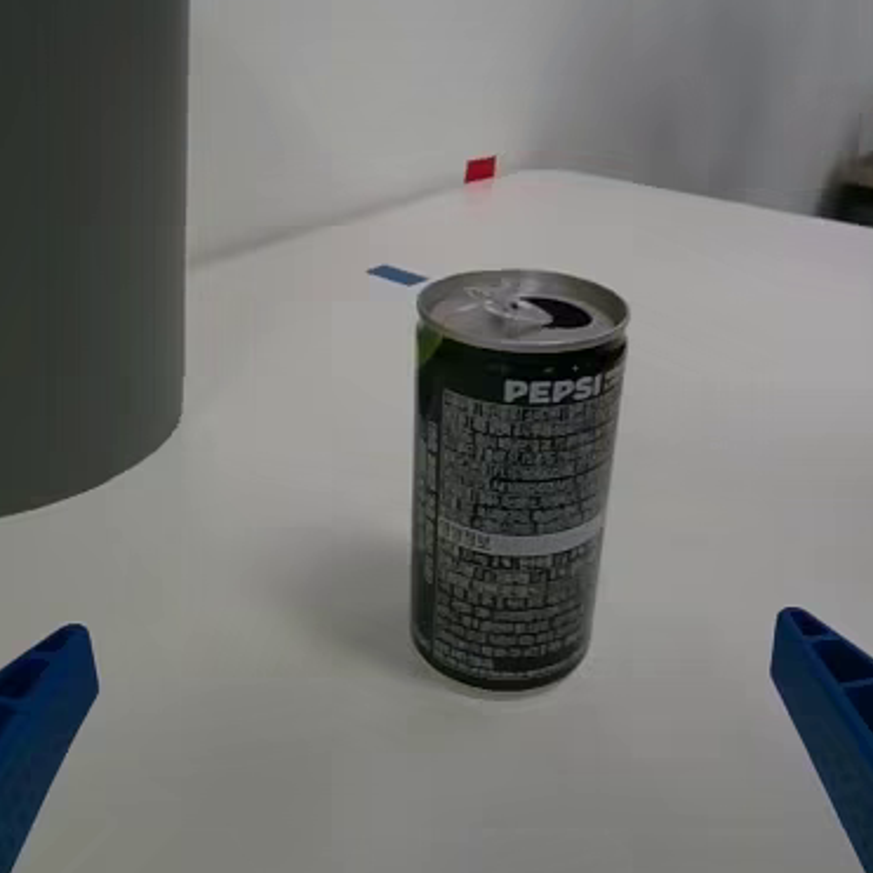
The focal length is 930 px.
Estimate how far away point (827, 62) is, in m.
1.43
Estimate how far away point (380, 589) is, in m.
0.29
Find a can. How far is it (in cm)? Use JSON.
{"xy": [516, 405], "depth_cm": 21.0}
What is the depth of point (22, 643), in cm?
26.2
